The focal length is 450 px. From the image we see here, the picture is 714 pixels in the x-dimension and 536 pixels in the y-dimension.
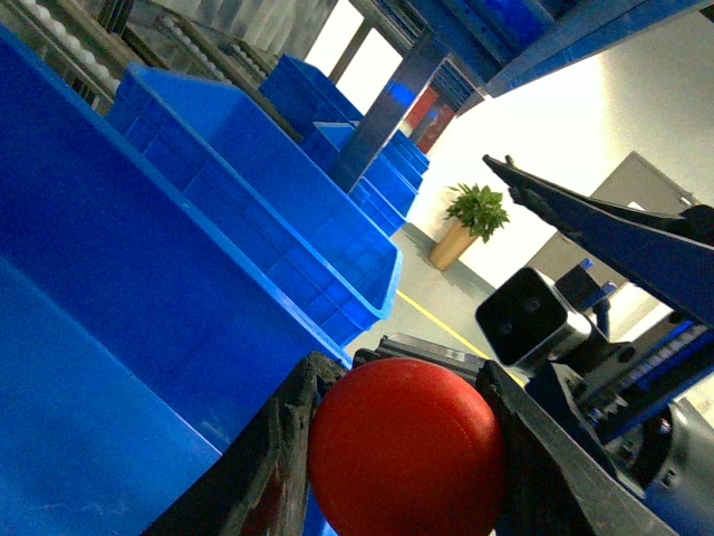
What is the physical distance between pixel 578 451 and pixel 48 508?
0.386 m

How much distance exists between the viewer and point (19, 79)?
14.23 inches

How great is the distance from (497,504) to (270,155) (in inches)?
32.72

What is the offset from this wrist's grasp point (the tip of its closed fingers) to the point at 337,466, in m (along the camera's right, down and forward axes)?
(-0.012, 0.013, -0.023)

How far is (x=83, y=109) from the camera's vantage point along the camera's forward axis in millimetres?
367

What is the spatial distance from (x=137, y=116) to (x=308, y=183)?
0.362 meters

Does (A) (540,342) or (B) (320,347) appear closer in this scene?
(A) (540,342)

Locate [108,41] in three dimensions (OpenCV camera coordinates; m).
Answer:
(-0.517, -0.487, 0.923)

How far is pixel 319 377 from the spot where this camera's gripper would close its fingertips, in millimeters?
19

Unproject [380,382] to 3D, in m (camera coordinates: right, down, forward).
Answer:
(0.005, 0.020, 0.081)

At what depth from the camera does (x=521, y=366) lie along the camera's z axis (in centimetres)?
20.9

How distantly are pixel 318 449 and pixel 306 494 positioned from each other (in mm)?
14

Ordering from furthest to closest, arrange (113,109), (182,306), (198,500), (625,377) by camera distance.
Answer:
1. (113,109)
2. (182,306)
3. (625,377)
4. (198,500)

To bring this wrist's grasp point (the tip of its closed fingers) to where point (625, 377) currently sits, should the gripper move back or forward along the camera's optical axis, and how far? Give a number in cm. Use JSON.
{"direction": "forward", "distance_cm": 6.8}

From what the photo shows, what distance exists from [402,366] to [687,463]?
0.521ft

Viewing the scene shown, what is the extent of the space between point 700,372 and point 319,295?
452 mm

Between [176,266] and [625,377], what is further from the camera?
[176,266]

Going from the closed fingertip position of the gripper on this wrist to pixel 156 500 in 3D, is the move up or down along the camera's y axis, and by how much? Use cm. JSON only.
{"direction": "down", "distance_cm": 16.9}

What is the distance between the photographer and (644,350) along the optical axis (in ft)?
0.549

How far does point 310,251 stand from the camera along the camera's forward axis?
0.558 metres

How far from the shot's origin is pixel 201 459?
0.422 metres

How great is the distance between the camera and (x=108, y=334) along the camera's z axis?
0.434 m

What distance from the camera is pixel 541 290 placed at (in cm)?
21.4

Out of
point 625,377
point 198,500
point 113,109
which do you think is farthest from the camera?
point 113,109

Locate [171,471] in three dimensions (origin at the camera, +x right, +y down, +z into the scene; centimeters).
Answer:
(-16.5, 17.7, 39.6)

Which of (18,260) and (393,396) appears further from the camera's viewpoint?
(18,260)

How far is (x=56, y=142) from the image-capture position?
37.5cm
